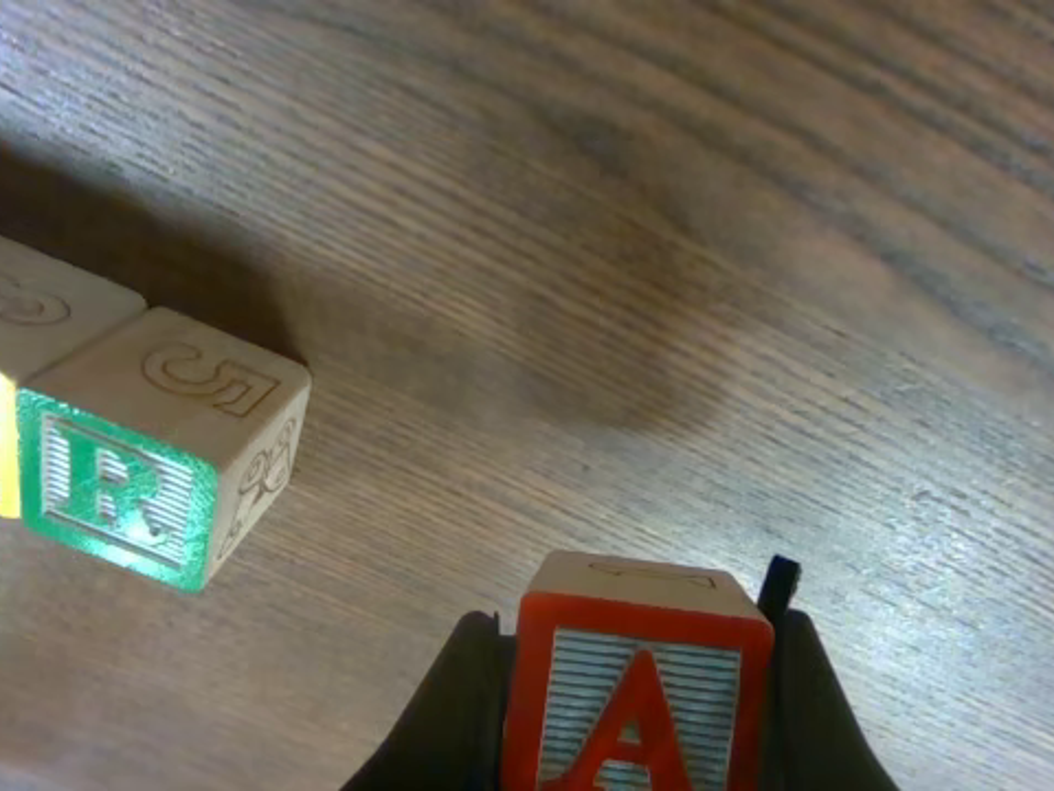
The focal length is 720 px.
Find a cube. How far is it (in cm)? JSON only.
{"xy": [163, 418], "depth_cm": 10.5}
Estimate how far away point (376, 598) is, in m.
0.155
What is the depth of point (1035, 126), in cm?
9.5
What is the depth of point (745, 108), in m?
0.098
